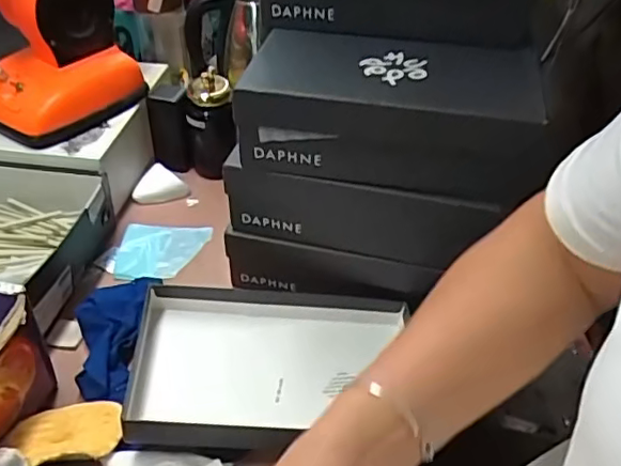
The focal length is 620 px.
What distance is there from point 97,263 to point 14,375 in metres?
0.251

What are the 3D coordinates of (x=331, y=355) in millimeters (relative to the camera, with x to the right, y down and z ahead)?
(25, 146, 744)

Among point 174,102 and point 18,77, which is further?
point 174,102

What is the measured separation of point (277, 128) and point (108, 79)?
1.317ft

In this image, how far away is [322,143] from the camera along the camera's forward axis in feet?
2.095

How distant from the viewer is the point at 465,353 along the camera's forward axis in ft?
1.225

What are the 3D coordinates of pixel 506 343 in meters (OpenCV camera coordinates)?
(0.115, 0.065, 0.374)

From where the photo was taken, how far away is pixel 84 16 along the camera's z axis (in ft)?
2.716

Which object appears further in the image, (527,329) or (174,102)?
(174,102)

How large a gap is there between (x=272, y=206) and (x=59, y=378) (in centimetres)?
31.2

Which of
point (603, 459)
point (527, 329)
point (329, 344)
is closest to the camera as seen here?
point (603, 459)

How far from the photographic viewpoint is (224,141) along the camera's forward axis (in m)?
0.940

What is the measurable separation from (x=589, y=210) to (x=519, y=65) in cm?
34.4

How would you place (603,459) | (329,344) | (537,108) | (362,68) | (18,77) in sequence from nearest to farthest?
(603,459) < (537,108) < (362,68) < (329,344) < (18,77)

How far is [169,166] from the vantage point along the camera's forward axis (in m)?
0.957

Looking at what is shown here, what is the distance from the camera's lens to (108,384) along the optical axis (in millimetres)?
649

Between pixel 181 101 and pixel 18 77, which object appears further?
pixel 181 101

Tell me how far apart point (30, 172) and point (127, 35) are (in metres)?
0.405

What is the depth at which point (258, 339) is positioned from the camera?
730mm

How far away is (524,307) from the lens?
1.247ft

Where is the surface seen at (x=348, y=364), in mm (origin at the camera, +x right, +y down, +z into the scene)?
(46, 159, 749)

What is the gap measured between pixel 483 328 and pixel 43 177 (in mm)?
665

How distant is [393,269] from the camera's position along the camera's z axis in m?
0.708
